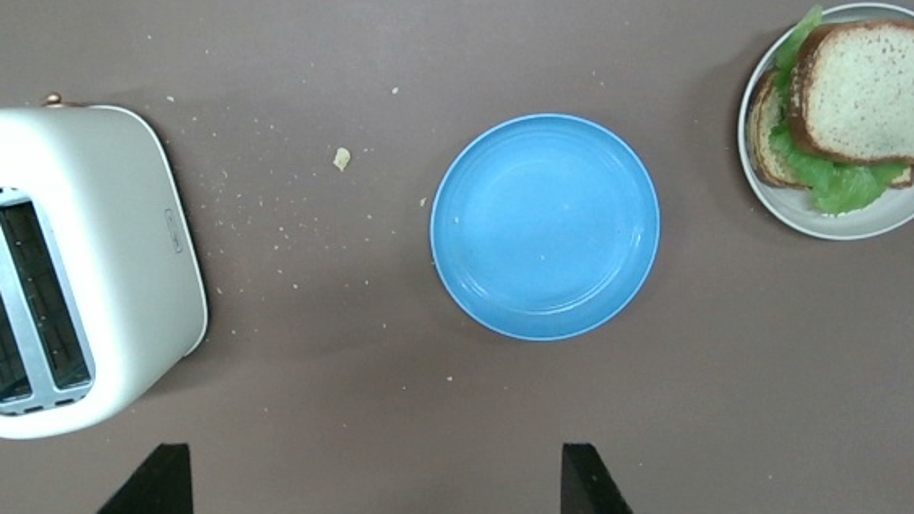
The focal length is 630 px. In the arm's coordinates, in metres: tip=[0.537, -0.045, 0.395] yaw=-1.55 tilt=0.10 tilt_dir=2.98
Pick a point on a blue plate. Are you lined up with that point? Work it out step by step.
Blue plate: at (545, 213)
Where the gripper would land: (414, 207)
Gap right in the image ≈ 0.116 m
Gap up in the image ≈ -0.007 m
Image right, in the arm's axes = (cos(yaw), sin(yaw)) = (cos(-1.55), sin(-1.55)) = (0.021, -1.000)
Image up, in the arm's axes = (-sin(yaw), cos(yaw)) = (1.000, 0.021)
Move = gap right · image right + gap up · image up = 0.116 · (0.021, -1.000) + (-0.007) · (1.000, 0.021) = (-0.005, -0.116) m
New position = tip + move = (0.537, -0.045) + (-0.005, -0.116) = (0.532, -0.161) m
Distance to move = √((-0.005)² + (-0.116)²) = 0.116 m
Lined up (within 0.02 m)? 0.116 ≥ 0.02, so no
